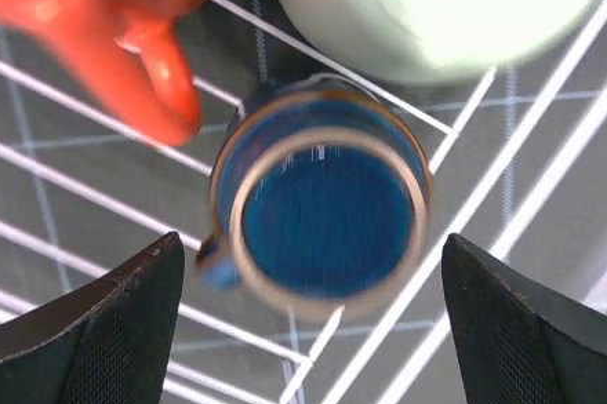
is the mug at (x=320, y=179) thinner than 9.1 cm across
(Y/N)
Y
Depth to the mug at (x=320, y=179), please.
13.0 cm
